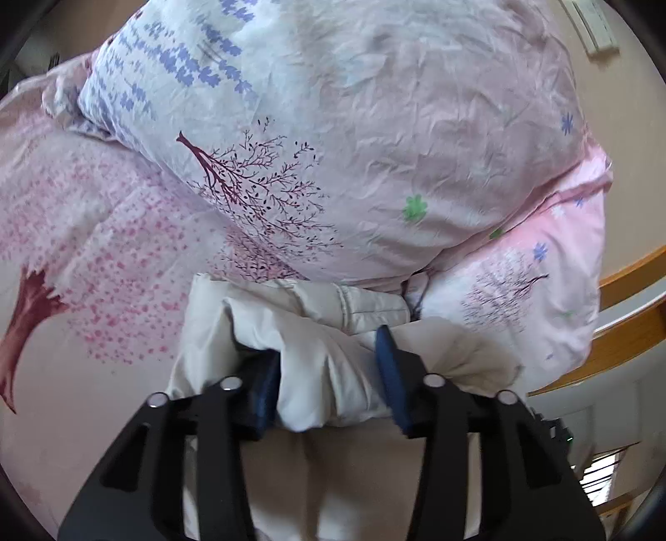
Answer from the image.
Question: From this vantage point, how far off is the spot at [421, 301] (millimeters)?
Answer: Approx. 341 millimeters.

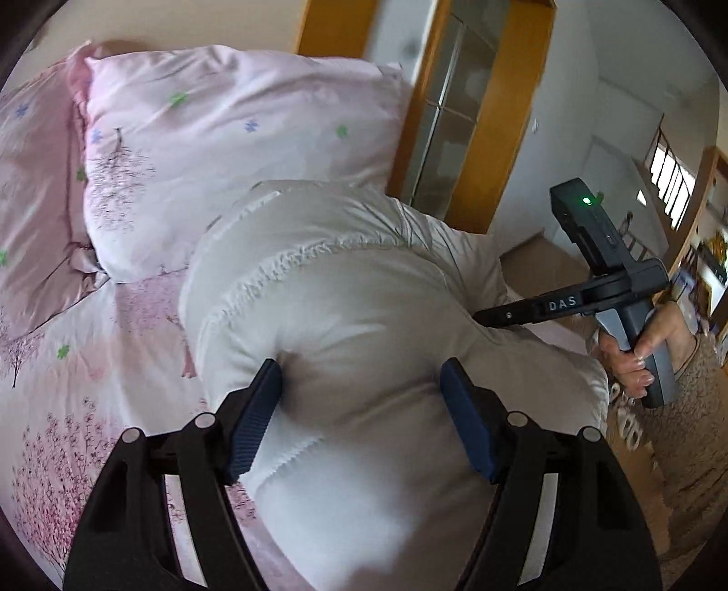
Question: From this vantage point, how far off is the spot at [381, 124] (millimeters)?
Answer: Approx. 409 millimeters.

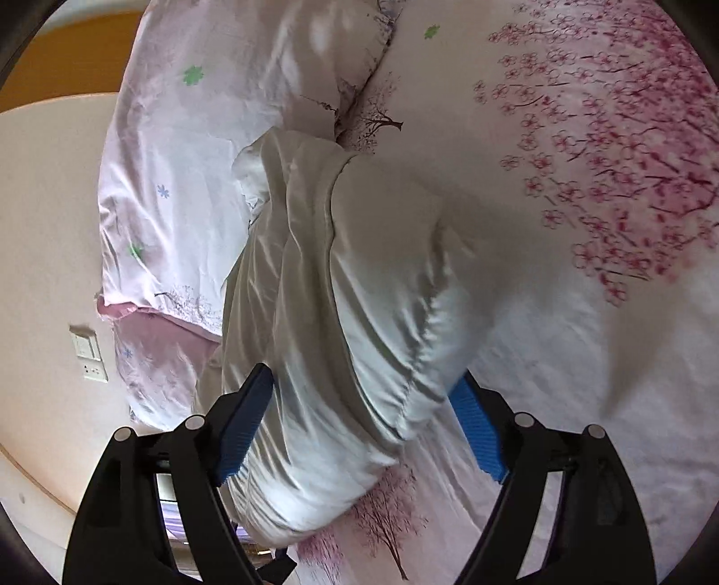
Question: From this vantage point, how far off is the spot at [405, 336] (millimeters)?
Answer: Approx. 82 millimeters.

